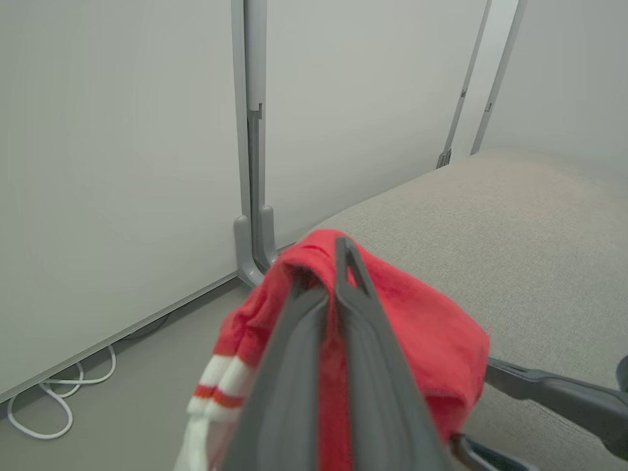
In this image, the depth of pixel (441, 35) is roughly 107 cm.
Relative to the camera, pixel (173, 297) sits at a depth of 77 cm.
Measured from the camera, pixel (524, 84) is 119 cm away.
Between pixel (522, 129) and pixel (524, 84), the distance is 18 cm.
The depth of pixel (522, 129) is 126 cm.
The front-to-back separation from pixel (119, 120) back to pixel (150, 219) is 11 cm.
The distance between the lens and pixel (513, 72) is 121 cm.
